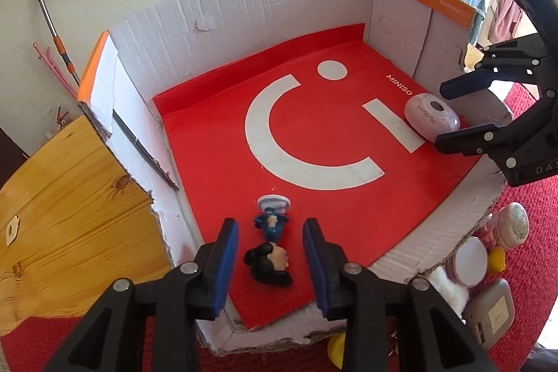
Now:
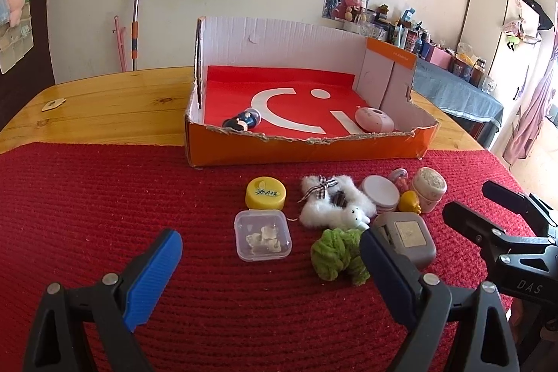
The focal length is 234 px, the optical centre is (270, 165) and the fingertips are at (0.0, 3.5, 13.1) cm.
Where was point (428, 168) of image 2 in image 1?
[514, 205]
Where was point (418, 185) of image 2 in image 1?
[506, 238]
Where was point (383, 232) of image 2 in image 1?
[477, 330]
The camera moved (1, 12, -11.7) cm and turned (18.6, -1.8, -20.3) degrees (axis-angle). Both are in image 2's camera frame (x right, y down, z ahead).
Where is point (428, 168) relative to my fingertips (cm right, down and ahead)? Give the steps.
Same point in image 1: (514, 205)
Lens distortion: too large to triangulate
Depth ≈ 18.7 cm
Right of the camera ≈ 15.2 cm
Down from the camera ≈ 0.3 cm
From the fingertips = (right, down, depth) − fingertips = (15.2, 0.3, 18.7) − (0.0, 3.5, 13.1) = (15.2, -3.2, 5.6) cm
Between the fingers? no
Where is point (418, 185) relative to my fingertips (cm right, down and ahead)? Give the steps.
Same point in image 1: (506, 238)
Lens distortion: too large to triangulate
Depth ≈ 17.8 cm
Right of the camera ≈ 13.2 cm
Down from the camera ≈ 1.7 cm
From the fingertips = (right, down, depth) − fingertips = (13.2, 1.7, 17.8) − (0.0, 3.5, 13.1) = (13.2, -1.8, 4.7) cm
Between the fingers? no
